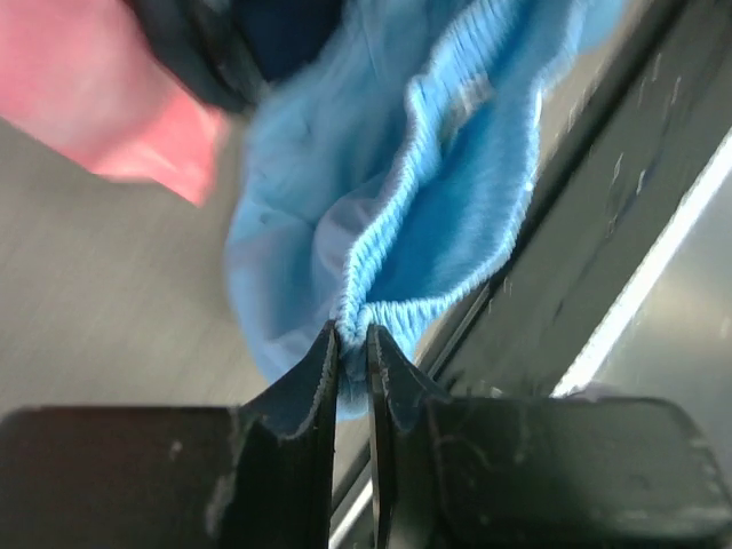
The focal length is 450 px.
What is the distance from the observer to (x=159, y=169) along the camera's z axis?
29.7 cm

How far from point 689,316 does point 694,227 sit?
0.085 m

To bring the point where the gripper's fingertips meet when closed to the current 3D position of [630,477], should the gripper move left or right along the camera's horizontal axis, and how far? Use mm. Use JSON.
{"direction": "right", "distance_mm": 22}

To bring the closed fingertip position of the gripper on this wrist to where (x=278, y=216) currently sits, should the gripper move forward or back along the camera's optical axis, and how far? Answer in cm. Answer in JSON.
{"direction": "forward", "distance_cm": 16.6}

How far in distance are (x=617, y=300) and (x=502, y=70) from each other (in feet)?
0.934

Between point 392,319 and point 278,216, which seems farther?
point 278,216

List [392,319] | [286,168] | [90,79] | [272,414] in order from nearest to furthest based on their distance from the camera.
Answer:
1. [272,414]
2. [392,319]
3. [90,79]
4. [286,168]

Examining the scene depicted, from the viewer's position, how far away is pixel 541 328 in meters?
0.396

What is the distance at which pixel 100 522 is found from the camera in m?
0.029

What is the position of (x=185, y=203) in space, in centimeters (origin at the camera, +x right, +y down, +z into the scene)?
(-13.4, -5.5, 33.0)

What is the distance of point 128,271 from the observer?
0.329 meters

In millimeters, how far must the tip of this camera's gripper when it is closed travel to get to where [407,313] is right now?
21

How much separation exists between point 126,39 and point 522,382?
14.89 inches

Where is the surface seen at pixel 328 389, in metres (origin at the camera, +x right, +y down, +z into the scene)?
(-0.008, 0.024, 0.094)

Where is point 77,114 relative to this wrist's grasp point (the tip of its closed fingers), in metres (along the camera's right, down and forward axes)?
(-0.133, -0.094, 0.059)

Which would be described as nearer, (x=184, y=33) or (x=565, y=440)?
(x=565, y=440)

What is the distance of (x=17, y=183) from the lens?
0.308 m

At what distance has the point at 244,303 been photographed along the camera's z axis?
32.6cm

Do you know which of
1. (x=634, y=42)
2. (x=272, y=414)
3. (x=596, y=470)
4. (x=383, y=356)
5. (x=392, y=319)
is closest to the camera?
(x=596, y=470)

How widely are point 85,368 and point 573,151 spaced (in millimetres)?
433

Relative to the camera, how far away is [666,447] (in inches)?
1.30

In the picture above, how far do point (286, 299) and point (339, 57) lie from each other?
6.65 inches

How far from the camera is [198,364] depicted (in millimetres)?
347

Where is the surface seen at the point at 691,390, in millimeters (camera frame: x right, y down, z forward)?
(319, 112, 436)

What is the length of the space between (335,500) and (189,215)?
26.5 cm

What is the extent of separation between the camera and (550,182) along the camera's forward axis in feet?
1.271

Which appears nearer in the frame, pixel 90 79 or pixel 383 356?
pixel 383 356
